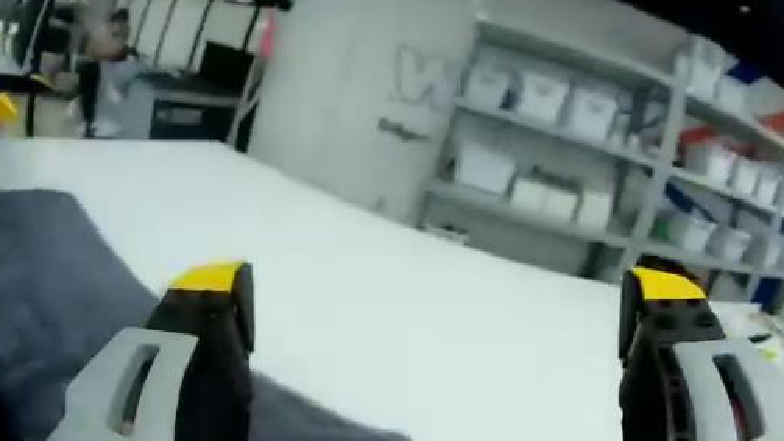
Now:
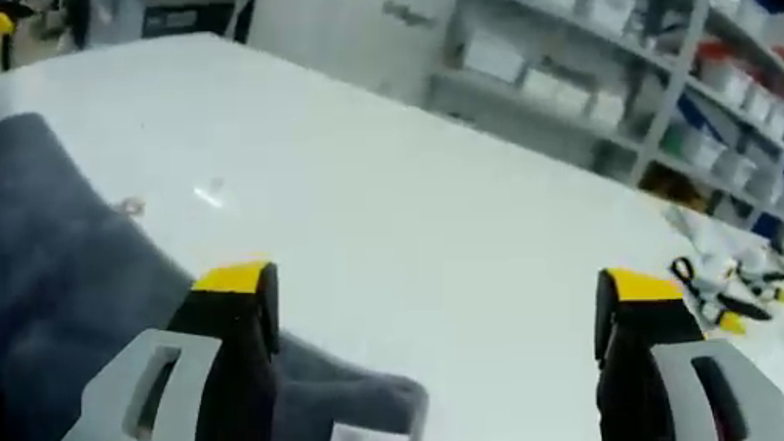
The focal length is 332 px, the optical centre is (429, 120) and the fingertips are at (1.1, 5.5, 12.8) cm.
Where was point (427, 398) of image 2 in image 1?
out of view
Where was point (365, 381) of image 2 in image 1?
[361, 431]
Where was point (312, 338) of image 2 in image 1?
[319, 401]
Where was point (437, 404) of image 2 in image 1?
out of view
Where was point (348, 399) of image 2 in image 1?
out of view
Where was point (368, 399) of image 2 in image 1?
out of view
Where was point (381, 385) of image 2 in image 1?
[376, 436]
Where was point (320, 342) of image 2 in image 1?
[327, 402]
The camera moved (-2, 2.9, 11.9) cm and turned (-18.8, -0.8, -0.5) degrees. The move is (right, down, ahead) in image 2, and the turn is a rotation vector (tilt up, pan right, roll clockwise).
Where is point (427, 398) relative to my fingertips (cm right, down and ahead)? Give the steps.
In image 1: out of view, so can't triangulate
Estimated depth ≈ 18.6 cm
Right of the camera ≈ -0.2 cm
Down from the camera ≈ 21.2 cm
Offset = (right, down, depth) − fingertips = (-0.2, 21.2, 18.6) − (1.1, 5.5, 12.8) = (-1.3, 15.7, 5.8) cm
Between the fingers? no
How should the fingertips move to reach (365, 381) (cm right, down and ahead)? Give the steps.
In image 1: (361, 431)
Lens distortion: too large to triangulate
Estimated depth ≈ 19.3 cm
Right of the camera ≈ -5.0 cm
Down from the camera ≈ 20.1 cm
Offset = (right, down, depth) − fingertips = (-5.0, 20.1, 19.3) − (1.1, 5.5, 12.8) = (-6.1, 14.6, 6.5) cm
Between the fingers? no
